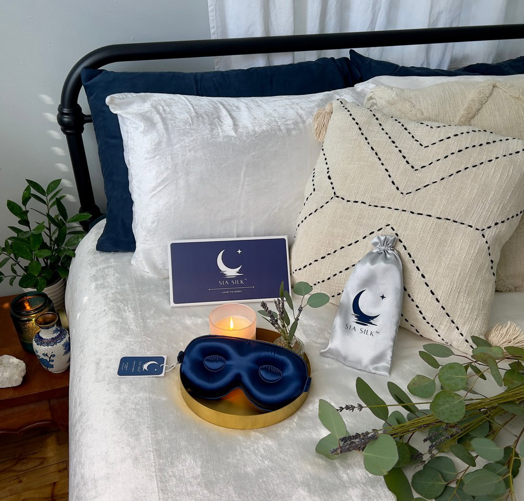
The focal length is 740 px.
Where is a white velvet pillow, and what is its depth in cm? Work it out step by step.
Position in the image: (214, 167)
Opposite edges: (131, 190), (349, 97)
Size in pixels = √((349 - 131)² + (190 - 97)²) = 237 px
Real size ≈ 45.1 cm
Distance = focal length × real size / size in pixels = 740 × 45.1 / 237 = 140.8 cm
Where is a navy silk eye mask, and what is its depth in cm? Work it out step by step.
Position in the image: (244, 370)
Opposite edges: (177, 359), (311, 381)
Size in pixels = √((311 - 177)² + (381 - 359)²) = 136 px
Real size ≈ 21.6 cm
Distance = focal length × real size / size in pixels = 740 × 21.6 / 136 = 117.5 cm
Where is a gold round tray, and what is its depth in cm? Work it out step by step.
Position in the image: (241, 405)
Opposite edges: (195, 413), (310, 373)
Size in pixels = √((310 - 195)² + (413 - 373)²) = 122 px
Real size ≈ 19.2 cm
Distance = focal length × real size / size in pixels = 740 × 19.2 / 122 = 116.5 cm
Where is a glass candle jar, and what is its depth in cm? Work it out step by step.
Position in the image: (28, 315)
Opposite edges: (22, 347), (34, 290)
Size in pixels = √((34 - 22)² + (347 - 290)²) = 58 px
Real size ≈ 11.8 cm
Distance = focal length × real size / size in pixels = 740 × 11.8 / 58 = 150.6 cm
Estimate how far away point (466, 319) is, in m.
1.27
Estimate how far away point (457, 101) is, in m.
1.40
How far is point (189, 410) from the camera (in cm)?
117.9
